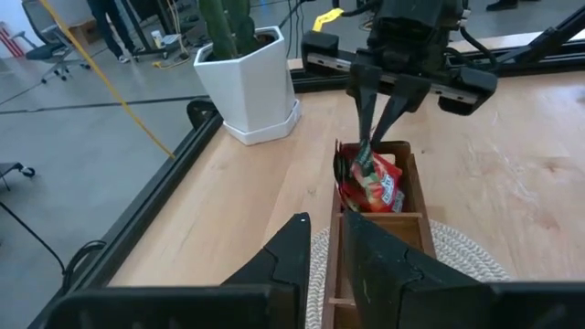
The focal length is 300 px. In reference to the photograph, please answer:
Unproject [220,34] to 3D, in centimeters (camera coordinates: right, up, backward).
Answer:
(-9.9, 17.7, -39.1)

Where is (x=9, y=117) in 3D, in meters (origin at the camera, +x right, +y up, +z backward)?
(-3.393, 0.594, -3.487)

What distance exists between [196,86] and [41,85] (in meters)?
2.989

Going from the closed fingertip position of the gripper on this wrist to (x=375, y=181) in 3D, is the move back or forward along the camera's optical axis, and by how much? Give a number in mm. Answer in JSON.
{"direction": "forward", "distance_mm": 146}

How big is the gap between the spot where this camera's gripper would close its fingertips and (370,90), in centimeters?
20.0

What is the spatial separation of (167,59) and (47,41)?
222.9 centimetres

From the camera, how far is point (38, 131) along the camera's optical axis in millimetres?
2987

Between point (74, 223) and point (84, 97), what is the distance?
95.59 inches

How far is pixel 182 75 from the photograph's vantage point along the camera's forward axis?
338.0cm

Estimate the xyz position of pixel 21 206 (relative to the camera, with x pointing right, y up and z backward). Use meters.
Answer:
(-1.873, -0.271, -2.007)

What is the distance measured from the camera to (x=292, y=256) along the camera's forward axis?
0.070 m

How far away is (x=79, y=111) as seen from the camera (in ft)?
10.427

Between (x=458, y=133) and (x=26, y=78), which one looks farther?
(x=26, y=78)

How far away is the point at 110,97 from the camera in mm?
3330

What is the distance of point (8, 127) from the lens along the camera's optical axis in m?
3.226

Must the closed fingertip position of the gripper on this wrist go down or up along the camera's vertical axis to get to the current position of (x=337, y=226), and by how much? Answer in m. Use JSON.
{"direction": "down", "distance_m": 0.031}

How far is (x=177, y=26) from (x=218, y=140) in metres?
4.172

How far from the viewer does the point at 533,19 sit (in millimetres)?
2504

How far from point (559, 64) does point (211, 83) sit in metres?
0.518

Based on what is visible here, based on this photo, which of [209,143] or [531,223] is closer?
[531,223]

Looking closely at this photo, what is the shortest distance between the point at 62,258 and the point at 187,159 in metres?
1.617

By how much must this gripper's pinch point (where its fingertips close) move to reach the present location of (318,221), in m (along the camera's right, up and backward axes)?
(0.016, -0.041, -0.217)

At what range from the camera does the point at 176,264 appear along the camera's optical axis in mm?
320

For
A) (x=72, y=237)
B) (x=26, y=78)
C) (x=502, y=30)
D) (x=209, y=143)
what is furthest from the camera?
(x=26, y=78)

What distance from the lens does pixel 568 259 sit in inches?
9.52

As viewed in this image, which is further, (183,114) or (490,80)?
(183,114)

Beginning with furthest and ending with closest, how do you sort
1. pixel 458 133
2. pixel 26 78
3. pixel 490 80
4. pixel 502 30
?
pixel 26 78, pixel 502 30, pixel 458 133, pixel 490 80
